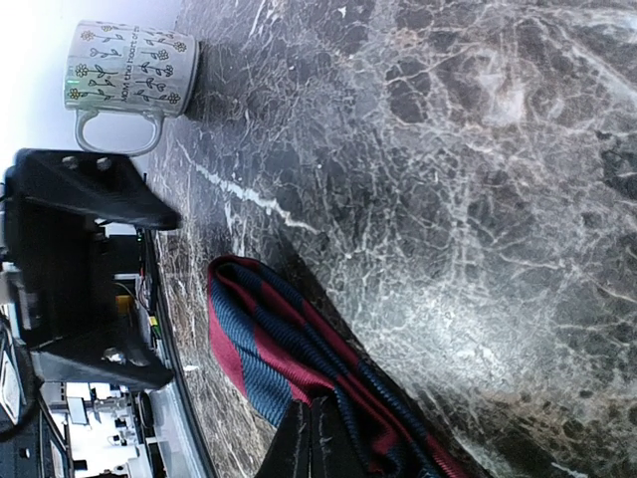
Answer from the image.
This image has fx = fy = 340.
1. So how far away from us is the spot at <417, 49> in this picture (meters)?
approximately 0.075 m
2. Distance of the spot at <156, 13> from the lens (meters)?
approximately 0.469 m
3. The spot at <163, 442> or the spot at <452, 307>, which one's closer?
the spot at <452, 307>
